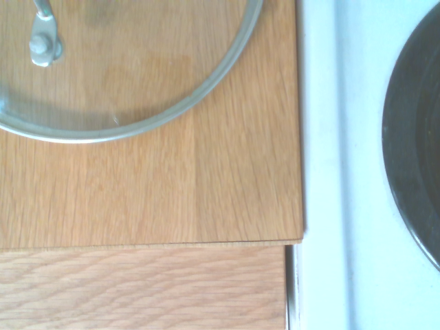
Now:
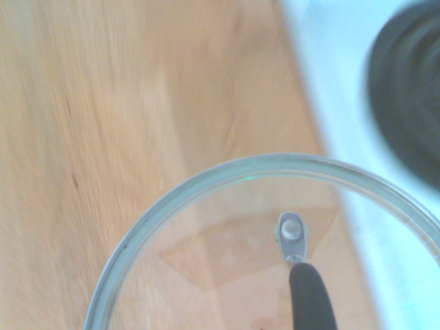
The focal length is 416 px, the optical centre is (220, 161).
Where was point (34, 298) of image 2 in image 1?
out of view
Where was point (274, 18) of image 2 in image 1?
out of view
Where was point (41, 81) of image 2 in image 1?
out of view
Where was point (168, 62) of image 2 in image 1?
out of view
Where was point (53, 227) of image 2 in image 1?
out of view
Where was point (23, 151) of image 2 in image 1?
out of view
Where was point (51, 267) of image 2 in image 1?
out of view
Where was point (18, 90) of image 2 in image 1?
out of view
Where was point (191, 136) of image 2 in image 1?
out of view
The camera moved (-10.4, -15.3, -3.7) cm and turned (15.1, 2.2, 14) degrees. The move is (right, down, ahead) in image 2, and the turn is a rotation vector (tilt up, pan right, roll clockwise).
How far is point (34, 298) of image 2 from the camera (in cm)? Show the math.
Same point in image 1: out of view, so can't triangulate
Depth ≈ 27.6 cm
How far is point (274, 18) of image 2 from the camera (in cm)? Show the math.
Same point in image 1: out of view, so can't triangulate
Depth ≈ 31.9 cm
